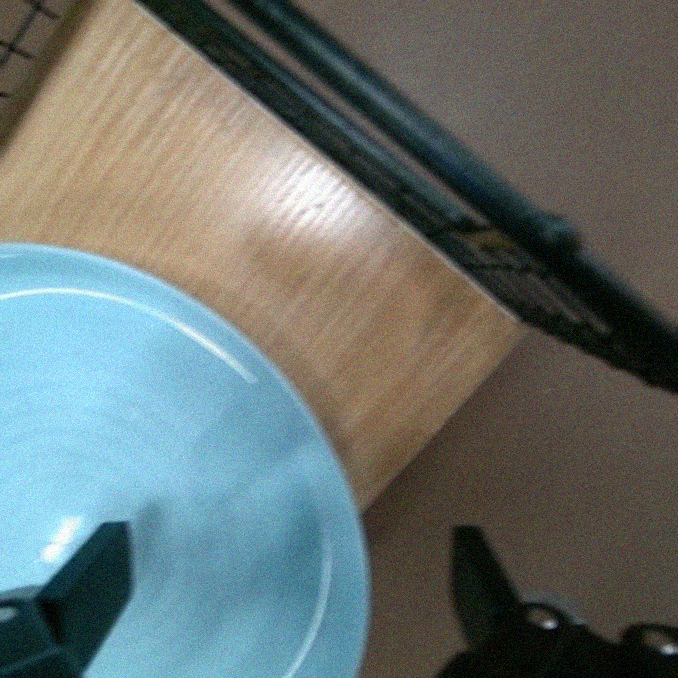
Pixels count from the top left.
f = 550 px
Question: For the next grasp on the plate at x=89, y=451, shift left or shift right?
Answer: left

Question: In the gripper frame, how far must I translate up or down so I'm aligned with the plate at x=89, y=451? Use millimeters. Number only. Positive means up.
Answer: 26

